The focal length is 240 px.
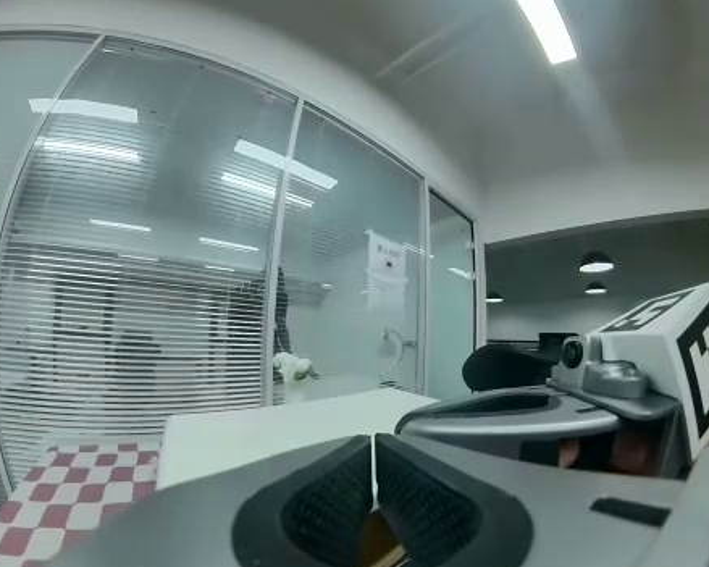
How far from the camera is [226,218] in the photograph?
3.021ft

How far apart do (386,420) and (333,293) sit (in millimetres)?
898

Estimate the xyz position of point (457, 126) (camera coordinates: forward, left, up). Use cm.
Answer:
(227.7, -107.4, 169.6)

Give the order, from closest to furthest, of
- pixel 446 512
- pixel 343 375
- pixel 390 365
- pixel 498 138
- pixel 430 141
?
pixel 446 512 → pixel 343 375 → pixel 390 365 → pixel 430 141 → pixel 498 138

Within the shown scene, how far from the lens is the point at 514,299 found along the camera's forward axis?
4.320 meters

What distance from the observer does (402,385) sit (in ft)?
4.771

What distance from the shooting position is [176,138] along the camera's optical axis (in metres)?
0.807

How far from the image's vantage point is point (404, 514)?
7.1 cm

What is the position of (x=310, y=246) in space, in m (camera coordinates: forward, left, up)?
(1.136, 0.204, 0.175)

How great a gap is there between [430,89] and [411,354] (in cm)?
226.7

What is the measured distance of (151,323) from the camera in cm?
70.5

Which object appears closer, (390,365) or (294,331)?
(294,331)

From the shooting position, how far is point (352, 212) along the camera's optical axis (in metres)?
1.326

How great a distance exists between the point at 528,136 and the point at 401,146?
5.437ft

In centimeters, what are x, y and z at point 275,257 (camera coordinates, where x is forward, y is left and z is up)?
(101.4, 33.5, 11.2)

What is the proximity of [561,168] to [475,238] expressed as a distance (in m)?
1.126

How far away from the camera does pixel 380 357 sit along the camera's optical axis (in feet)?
4.404

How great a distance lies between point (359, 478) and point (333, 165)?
4.618 feet

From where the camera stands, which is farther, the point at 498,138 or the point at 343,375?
the point at 498,138

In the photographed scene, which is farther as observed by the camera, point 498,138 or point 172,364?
point 498,138

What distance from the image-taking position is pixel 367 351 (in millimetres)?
1283

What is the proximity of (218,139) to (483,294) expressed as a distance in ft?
7.927

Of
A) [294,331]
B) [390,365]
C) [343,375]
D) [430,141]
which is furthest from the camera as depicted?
[430,141]
